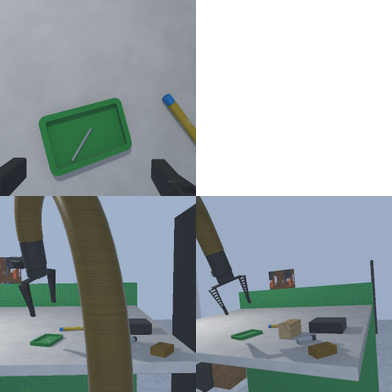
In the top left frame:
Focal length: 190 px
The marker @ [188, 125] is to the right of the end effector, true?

yes

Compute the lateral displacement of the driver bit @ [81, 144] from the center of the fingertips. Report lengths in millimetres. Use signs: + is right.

-18

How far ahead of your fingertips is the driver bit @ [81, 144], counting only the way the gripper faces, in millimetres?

107

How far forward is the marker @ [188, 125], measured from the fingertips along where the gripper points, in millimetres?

157

